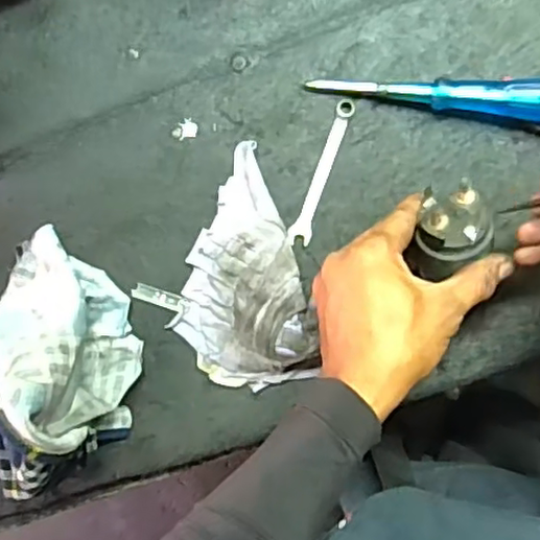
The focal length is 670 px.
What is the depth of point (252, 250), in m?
0.479
